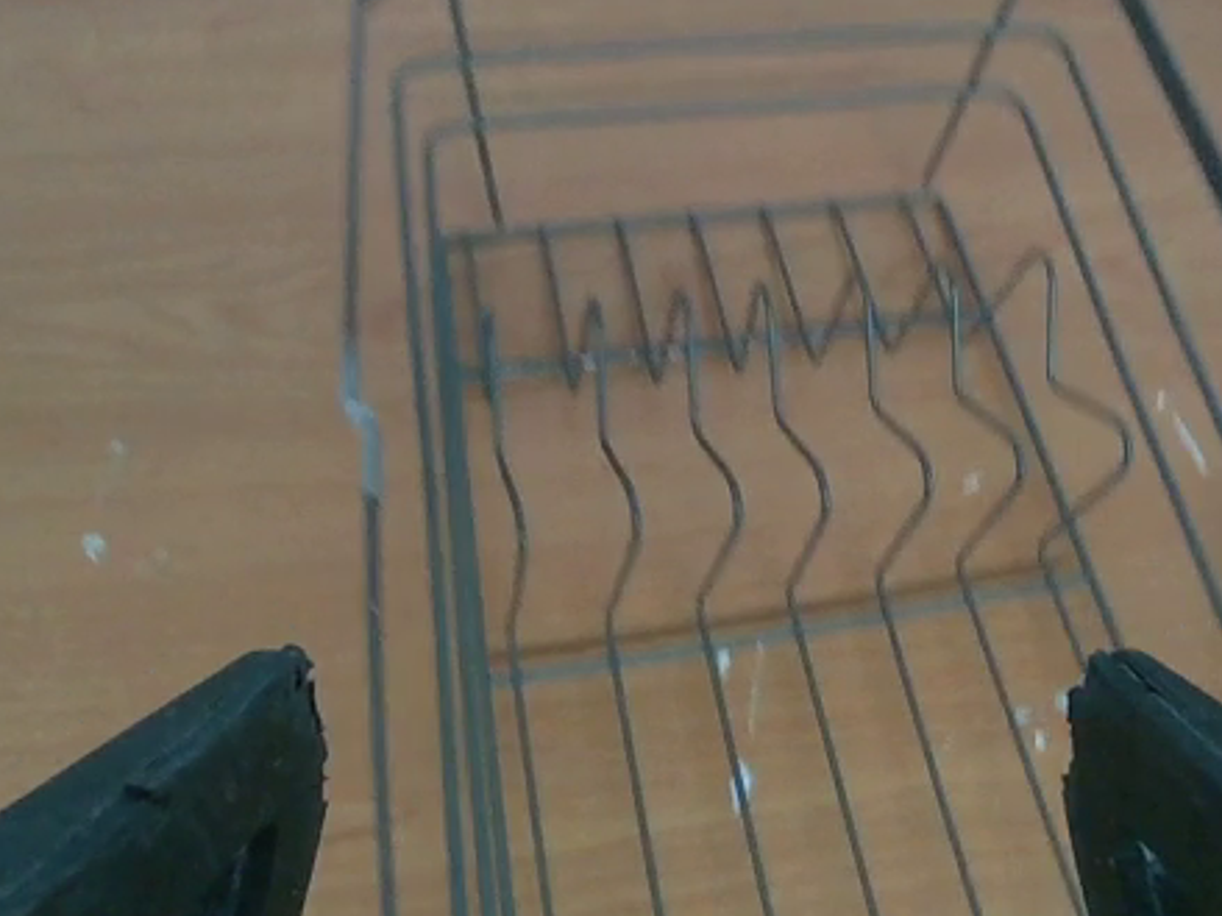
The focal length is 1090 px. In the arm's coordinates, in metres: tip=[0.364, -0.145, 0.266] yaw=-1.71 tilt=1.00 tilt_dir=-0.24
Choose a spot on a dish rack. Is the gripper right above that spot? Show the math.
Dish rack: at (830, 421)
Spot straight below the gripper: (557, 913)
Error right in the picture ≈ 0.089 m
Error up in the picture ≈ 0.163 m
Picture right, in the arm's axes = (cos(yaw), sin(yaw)) = (cos(-1.71), sin(-1.71)) = (-0.139, -0.990)
Picture up, in the arm's axes = (-sin(yaw), cos(yaw)) = (0.990, -0.139)
Move = error right * picture right + error up * picture up = 0.089 * (-0.139, -0.990) + 0.163 * (0.990, -0.139) = (0.149, -0.111) m
Goal = tip + move = (0.364, -0.145) + (0.149, -0.111) = (0.513, -0.256) m
Distance to move = sqrt(0.149^2 + (-0.111)^2) = 0.186 m
Lined up (within 0.02 m)? 0.186 >= 0.02, so no
